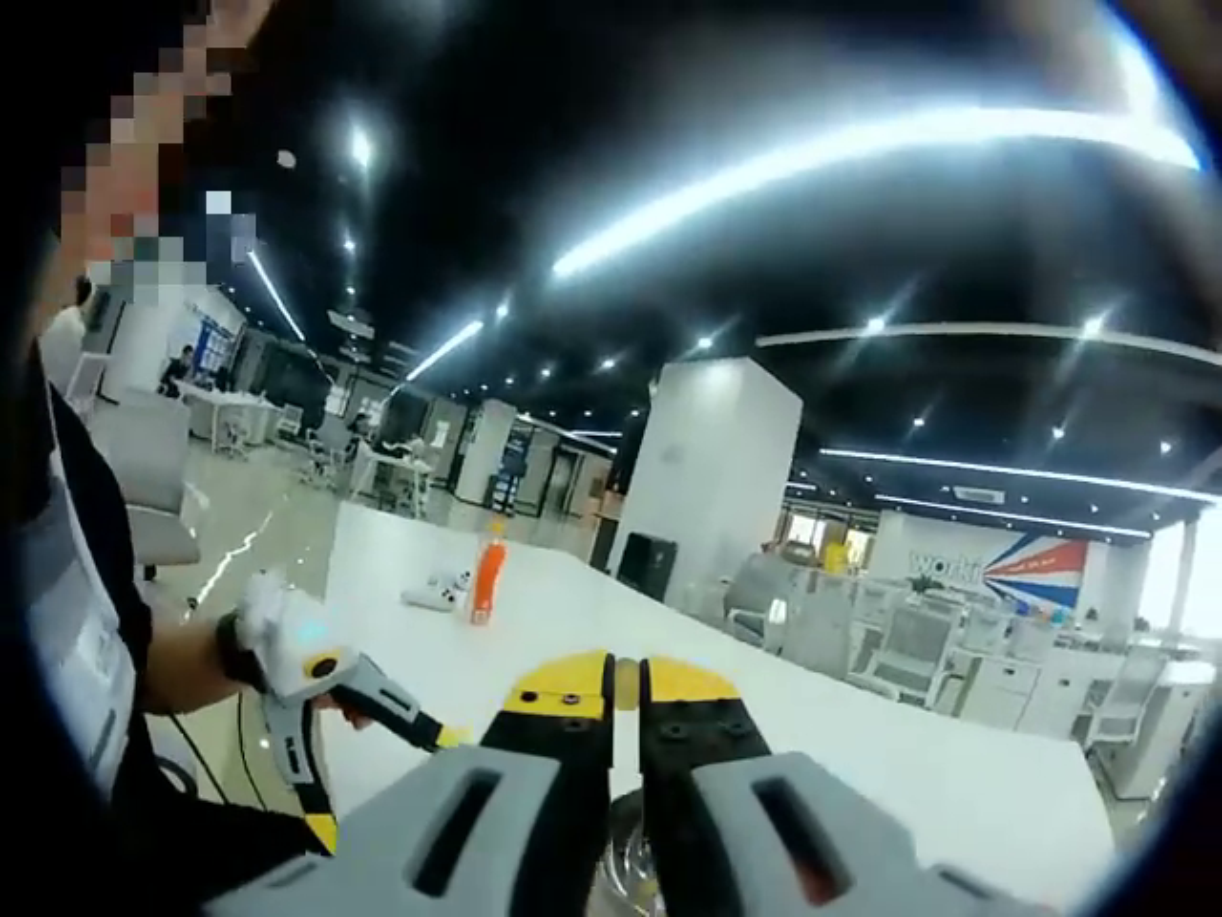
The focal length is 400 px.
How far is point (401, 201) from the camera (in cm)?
239.4
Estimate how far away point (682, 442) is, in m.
3.489
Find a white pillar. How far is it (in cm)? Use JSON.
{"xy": [711, 476], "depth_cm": 317.3}
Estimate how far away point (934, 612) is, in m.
1.651
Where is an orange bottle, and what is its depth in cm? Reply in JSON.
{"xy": [489, 564], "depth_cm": 80.4}
